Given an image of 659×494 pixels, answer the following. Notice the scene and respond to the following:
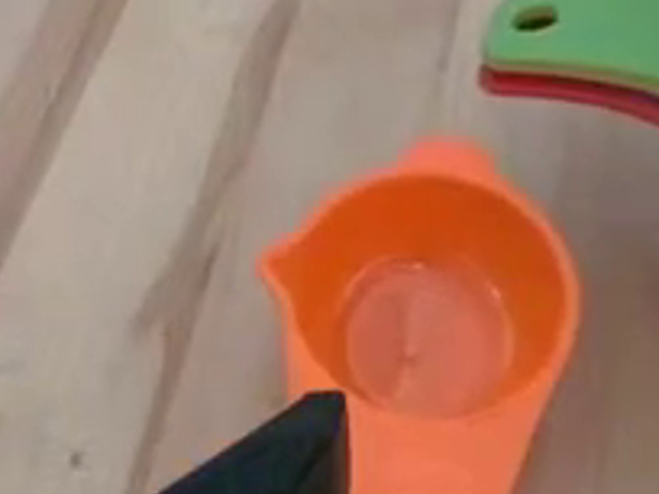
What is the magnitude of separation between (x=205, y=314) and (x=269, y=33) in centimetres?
9.6

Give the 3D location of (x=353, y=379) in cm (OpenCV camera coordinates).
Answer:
(0.6, 2.8, 21.8)

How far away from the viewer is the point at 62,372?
23.2 centimetres

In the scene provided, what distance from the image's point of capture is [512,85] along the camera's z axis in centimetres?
22.6

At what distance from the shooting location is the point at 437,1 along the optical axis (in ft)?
1.014

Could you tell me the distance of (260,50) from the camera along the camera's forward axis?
295 millimetres

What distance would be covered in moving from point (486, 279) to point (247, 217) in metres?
0.064

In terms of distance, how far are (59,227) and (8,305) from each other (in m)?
0.023

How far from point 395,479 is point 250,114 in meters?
0.123

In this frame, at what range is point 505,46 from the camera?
0.224 m

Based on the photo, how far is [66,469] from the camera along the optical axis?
219mm

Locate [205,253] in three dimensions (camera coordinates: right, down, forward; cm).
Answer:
(-2.8, 0.2, 25.2)

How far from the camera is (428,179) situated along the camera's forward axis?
0.223 metres

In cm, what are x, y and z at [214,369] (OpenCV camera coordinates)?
(-2.4, 2.7, 23.3)

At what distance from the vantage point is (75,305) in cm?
24.3

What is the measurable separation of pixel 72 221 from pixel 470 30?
0.410 feet

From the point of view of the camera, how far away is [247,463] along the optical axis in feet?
0.284
